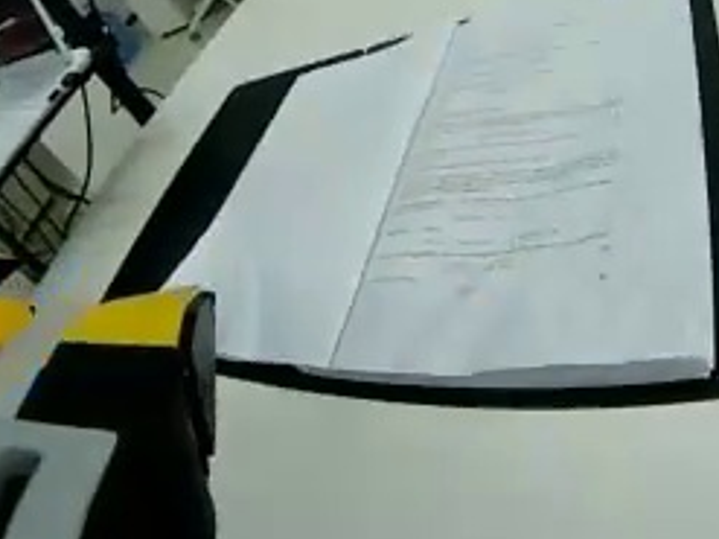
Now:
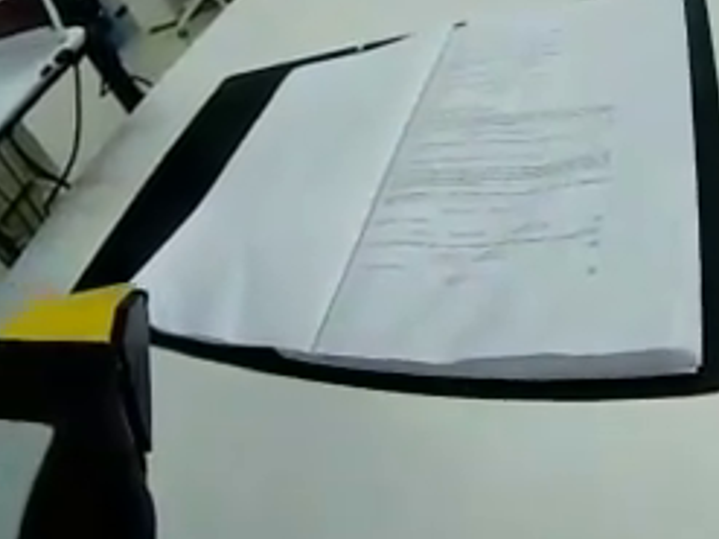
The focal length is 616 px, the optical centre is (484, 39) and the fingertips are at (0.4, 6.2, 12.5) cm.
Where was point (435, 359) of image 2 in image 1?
[450, 372]
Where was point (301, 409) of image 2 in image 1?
[321, 424]
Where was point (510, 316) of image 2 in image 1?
[523, 325]
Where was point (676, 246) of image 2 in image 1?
[686, 247]
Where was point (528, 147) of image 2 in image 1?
[536, 148]
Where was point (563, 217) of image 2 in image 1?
[572, 220]
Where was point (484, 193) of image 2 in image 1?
[493, 199]
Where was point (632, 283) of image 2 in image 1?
[644, 288]
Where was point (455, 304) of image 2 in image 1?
[468, 315]
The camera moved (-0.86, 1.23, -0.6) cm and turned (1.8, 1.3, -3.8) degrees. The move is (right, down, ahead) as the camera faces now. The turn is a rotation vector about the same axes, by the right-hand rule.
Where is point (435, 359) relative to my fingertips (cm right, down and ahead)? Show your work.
Same point in image 1: (450, 372)
Lens distortion: too large to triangulate
Estimated depth ≈ 24.5 cm
Right of the camera ≈ -2.2 cm
Down from the camera ≈ 14.1 cm
From the fingertips = (right, down, depth) − fingertips = (-2.2, 14.1, 24.5) − (0.4, 6.2, 12.5) = (-2.6, 7.9, 12.0) cm
Is that point where the fingertips would close? no
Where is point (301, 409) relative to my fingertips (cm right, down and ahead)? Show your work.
Same point in image 1: (321, 424)
Lens distortion: too large to triangulate
Estimated depth ≈ 25.5 cm
Right of the camera ≈ -9.1 cm
Down from the camera ≈ 18.3 cm
From the fingertips = (right, down, depth) − fingertips = (-9.1, 18.3, 25.5) − (0.4, 6.2, 12.5) = (-9.5, 12.1, 13.0) cm
Is that point where the fingertips would close? no
